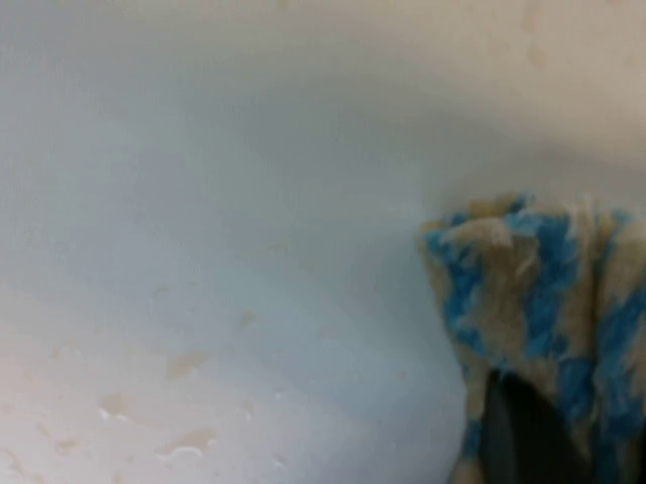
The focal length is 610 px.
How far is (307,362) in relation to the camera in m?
0.14

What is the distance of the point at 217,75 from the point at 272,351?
0.202 ft

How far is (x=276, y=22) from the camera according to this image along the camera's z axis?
0.417 feet

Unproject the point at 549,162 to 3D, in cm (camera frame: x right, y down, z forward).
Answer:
(5.1, -1.9, 13.3)

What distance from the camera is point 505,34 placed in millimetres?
128

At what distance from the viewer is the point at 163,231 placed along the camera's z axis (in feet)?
0.44

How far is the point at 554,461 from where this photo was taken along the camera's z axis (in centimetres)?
8.3

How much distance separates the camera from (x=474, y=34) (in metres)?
0.13

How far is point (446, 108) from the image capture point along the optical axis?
130 millimetres

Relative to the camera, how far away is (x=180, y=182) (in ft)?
0.43

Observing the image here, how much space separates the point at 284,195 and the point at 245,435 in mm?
56

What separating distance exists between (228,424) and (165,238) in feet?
0.15

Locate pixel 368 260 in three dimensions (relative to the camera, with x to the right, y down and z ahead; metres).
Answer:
(0.012, 0.003, 0.135)

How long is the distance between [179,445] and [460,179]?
8.8 centimetres

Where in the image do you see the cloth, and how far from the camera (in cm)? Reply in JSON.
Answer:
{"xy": [535, 292], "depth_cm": 11.3}
